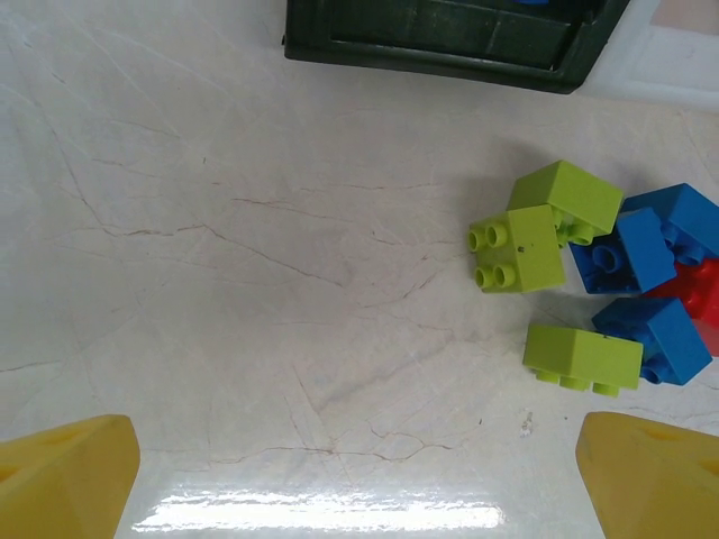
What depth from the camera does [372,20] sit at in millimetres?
152

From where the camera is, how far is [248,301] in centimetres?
17.4

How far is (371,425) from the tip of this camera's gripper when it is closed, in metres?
0.093

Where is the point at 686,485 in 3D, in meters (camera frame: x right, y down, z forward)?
(0.049, 0.032, 0.064)

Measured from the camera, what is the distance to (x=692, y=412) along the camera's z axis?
216mm

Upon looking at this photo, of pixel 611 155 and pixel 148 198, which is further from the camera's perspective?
pixel 611 155

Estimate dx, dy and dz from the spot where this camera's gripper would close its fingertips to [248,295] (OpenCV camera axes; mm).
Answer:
(-42, -25, 81)

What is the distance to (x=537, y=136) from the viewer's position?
0.679 ft

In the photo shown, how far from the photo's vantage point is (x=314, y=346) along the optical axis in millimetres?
178

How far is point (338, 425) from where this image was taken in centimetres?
17.8

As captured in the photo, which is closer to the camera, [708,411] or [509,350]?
[509,350]

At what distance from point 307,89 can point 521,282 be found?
11.7 centimetres

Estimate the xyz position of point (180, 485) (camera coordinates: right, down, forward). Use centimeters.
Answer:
(-6.5, 8.1, 16.4)

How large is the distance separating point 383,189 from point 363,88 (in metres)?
0.045

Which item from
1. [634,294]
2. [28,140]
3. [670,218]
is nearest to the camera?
[28,140]

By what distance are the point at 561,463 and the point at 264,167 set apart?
18.5 cm

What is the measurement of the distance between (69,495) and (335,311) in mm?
118

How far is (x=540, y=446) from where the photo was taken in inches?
7.75

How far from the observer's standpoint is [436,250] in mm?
192

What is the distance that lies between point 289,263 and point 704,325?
0.176m

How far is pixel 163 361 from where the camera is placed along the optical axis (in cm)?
16.6

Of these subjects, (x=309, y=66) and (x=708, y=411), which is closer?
(x=309, y=66)

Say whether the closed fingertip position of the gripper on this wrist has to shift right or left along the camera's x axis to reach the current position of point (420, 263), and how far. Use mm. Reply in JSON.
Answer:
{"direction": "right", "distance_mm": 28}

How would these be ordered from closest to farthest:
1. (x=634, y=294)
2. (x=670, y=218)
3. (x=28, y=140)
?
(x=28, y=140) < (x=670, y=218) < (x=634, y=294)

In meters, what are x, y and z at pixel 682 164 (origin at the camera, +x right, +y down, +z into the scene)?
(0.169, -0.055, 0.224)

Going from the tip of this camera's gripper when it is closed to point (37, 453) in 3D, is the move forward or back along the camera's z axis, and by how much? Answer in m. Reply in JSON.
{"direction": "back", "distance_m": 0.020}

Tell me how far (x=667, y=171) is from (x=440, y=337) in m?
0.149
